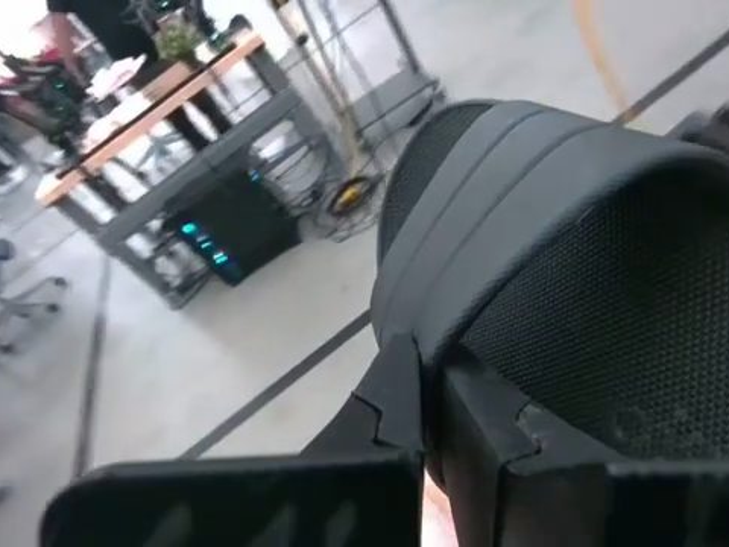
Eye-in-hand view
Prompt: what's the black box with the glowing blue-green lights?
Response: looks like a desktop computer tower

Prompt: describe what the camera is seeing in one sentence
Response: A tilted view of a workspace with a black gripper at the bottom, a dark mesh item with a smooth grey band up close, and a wood-topped table with a computer, cables and a person standing by it in the background.

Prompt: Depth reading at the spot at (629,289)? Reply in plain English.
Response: It's roughly 12 centimetres from the lens.

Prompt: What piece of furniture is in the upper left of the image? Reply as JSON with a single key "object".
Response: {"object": "table"}

